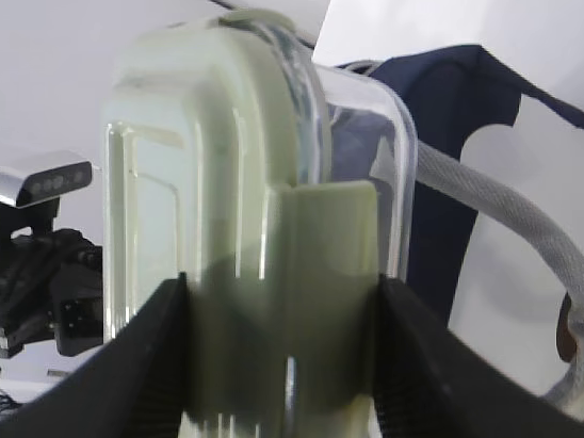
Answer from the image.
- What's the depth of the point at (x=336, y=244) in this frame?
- 101 millimeters
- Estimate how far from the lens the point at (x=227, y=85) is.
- 103 millimeters
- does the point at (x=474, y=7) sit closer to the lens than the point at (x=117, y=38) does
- Yep
